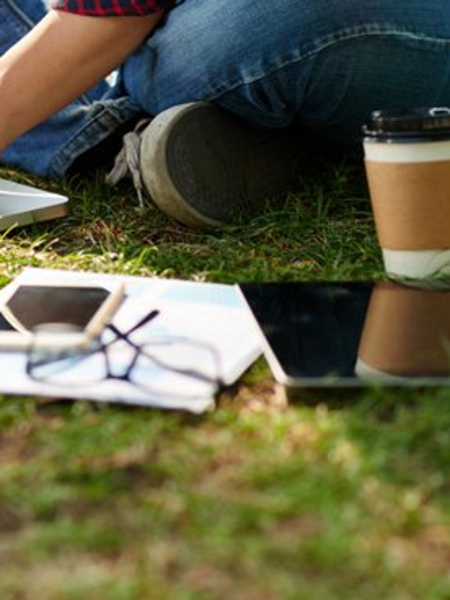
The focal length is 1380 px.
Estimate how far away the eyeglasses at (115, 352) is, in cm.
146.1
